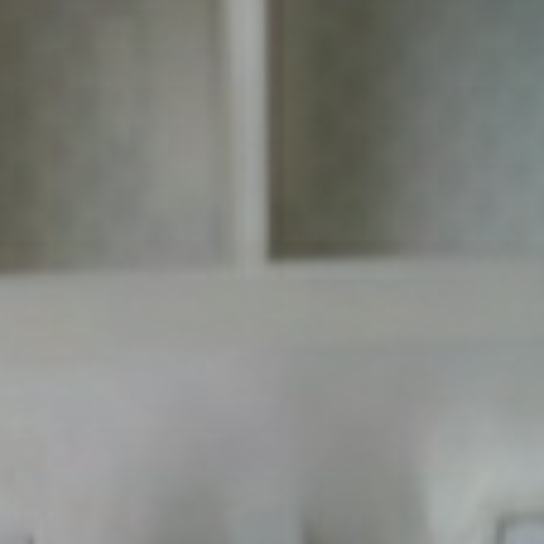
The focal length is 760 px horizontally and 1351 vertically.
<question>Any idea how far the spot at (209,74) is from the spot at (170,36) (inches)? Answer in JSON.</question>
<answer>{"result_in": 0.3}</answer>
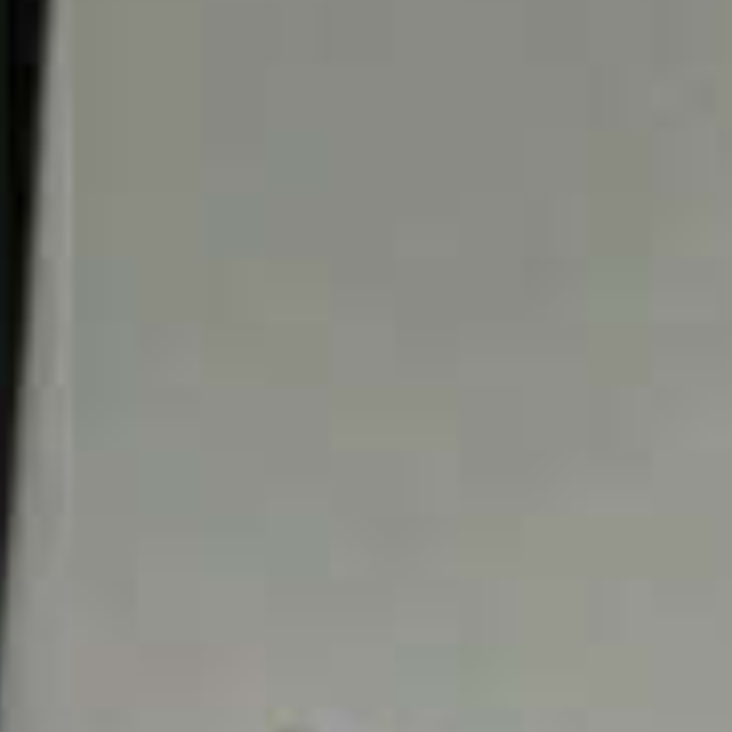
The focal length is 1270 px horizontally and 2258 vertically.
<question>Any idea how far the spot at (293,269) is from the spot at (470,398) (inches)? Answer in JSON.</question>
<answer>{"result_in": 0.4}</answer>
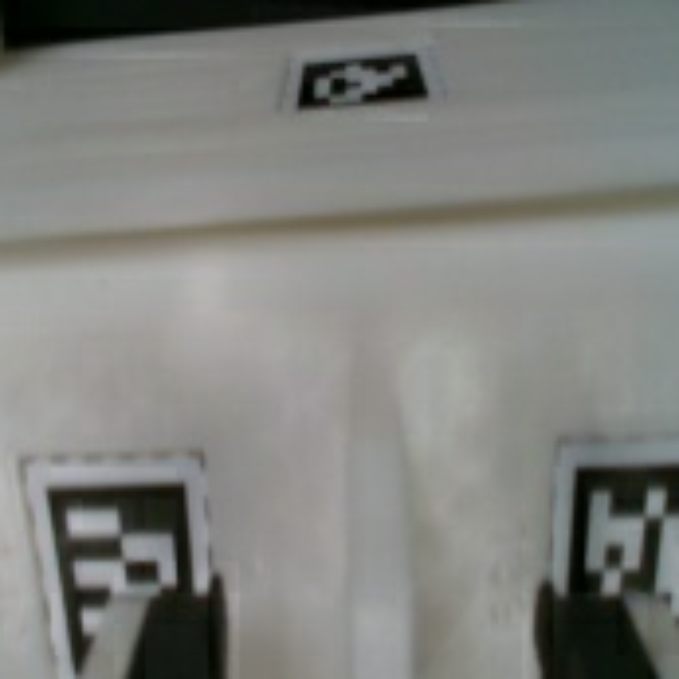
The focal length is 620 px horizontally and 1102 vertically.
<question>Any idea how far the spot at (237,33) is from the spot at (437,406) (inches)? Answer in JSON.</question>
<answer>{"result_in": 2.6}</answer>
